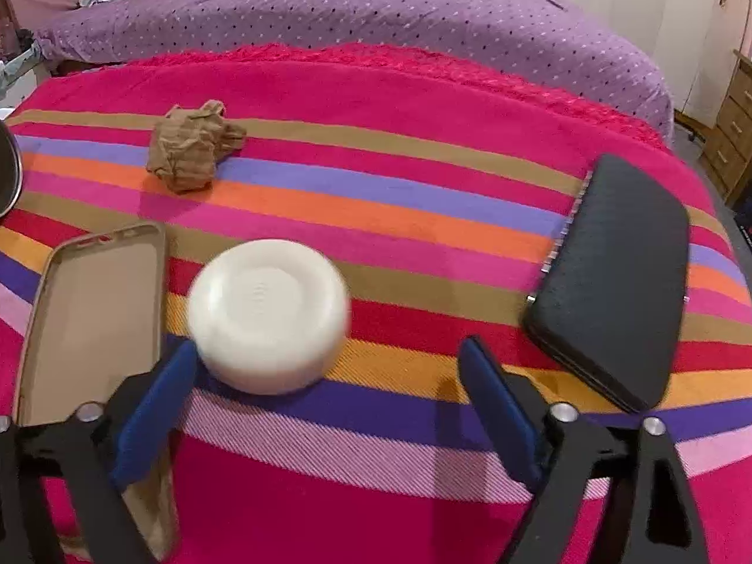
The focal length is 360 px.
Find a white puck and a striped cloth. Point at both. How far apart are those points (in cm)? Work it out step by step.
White puck: pixel (268, 314), depth ≈ 11.0 cm
Striped cloth: pixel (324, 467), depth ≈ 9.7 cm
Offset across the image ≈ 5.1 cm
Depth offset = 11.0 - 9.7 = 1.3 cm
Total distance = √(offset across the image² + depth offset²) = √(5.1² + 1.3²) = 5.3 cm
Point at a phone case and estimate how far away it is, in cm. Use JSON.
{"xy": [95, 314], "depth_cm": 13.3}
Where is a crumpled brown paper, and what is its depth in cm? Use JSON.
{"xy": [192, 144], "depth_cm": 16.3}
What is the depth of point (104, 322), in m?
0.131
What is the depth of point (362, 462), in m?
0.098
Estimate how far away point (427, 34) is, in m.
0.668
